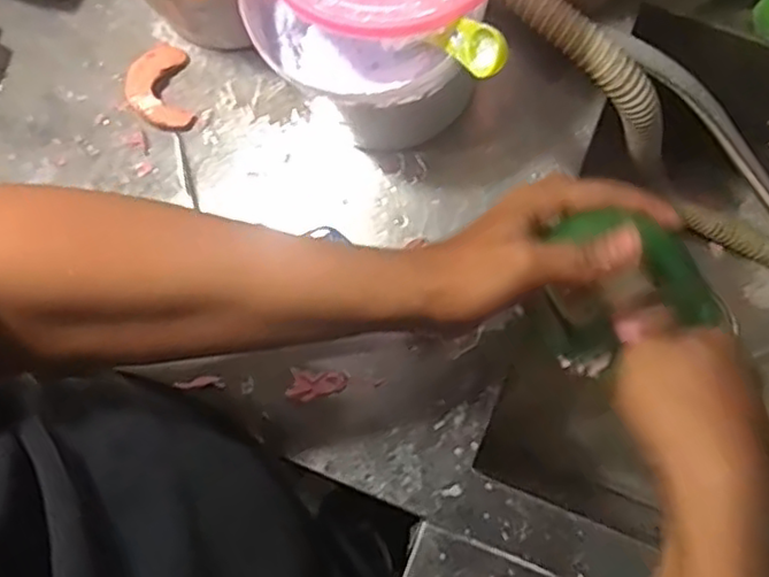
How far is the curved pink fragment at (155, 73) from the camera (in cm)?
60.2
